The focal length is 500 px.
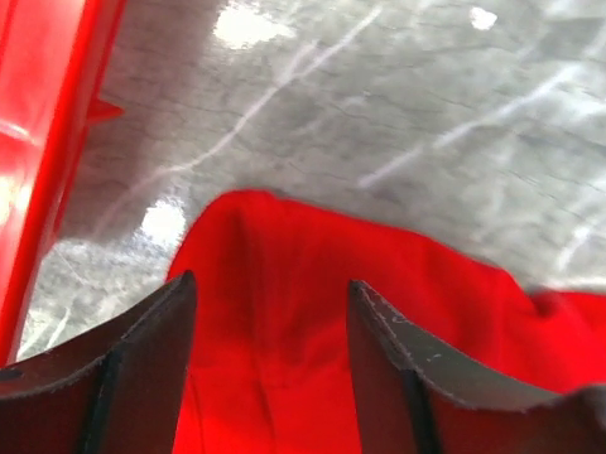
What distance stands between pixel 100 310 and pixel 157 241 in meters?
0.036

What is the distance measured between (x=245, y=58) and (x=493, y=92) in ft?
0.274

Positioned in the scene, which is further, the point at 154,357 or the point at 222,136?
the point at 222,136

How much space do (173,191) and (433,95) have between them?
3.70 inches

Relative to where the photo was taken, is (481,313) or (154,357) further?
(481,313)

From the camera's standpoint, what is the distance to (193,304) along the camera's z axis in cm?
14.5

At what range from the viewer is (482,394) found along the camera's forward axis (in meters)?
0.068

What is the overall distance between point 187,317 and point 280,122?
0.234ft

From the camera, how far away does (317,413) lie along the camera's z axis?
19.2cm

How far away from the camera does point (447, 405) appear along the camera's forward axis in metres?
0.056

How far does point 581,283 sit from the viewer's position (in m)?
0.190

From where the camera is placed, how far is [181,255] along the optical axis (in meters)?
0.176

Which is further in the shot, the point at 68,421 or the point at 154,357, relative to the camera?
the point at 154,357

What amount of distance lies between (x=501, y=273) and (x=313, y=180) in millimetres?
72

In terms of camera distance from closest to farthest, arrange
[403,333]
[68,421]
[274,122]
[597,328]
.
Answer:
[68,421]
[403,333]
[274,122]
[597,328]

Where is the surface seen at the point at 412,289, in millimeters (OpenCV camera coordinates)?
(37, 21, 171)

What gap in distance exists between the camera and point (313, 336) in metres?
0.178

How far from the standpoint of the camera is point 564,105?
6.70 inches

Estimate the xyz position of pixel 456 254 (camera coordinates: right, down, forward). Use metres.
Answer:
(0.052, 0.009, 0.170)

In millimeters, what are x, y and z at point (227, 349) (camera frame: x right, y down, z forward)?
(-28, 45, 181)

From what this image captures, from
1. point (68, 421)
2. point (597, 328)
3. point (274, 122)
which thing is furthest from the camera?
point (597, 328)

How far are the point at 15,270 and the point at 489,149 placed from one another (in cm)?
14.8

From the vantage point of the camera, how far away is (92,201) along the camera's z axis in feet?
0.556
